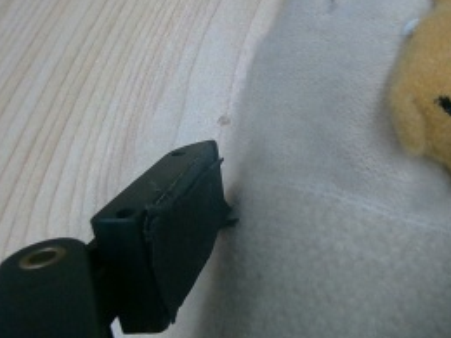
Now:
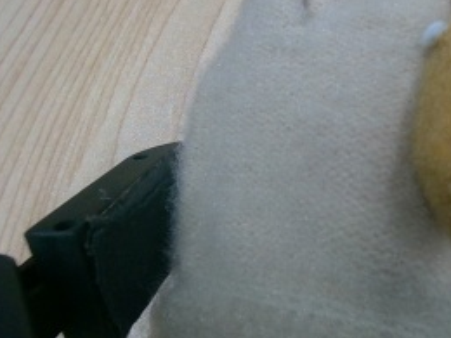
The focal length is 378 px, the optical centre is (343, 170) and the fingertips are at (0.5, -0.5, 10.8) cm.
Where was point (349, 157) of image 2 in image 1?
[352, 101]
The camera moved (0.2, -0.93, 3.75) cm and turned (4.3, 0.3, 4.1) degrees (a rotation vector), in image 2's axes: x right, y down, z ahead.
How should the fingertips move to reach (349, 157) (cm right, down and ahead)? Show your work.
Match in image 1: (352, 101)
Lens distortion: small
With the camera's turn undone = (352, 101) rotated by (-4.3, -0.3, -4.1) degrees = (346, 130)
Shift in y = 130 - 157 = -27 px
Pixels from centre = 130 - 170 = -40 px
Depth = (focal length * move down - pixels from centre * move ahead) / shift = (378 * (-0.93) - (-40) * 3.75) / (-27) = (-351.54 - (-150)) / (-27) = -201.54 / (-27) = 7.5 cm
Right of the camera = (x - centre x) * depth / focal length = (349 - 343) * 7.5 / 378 = 0.1 cm
Down from the camera = (y - centre y) * depth / focal length = (157 - 170) * 7.5 / 378 = -0.3 cm
Offset = (right, down, depth) - fingertips = (0.1, -0.3, 7.5) - (0.5, -0.5, 10.8) = (-0.4, 0.2, -3.3) cm
Between the fingers? maybe
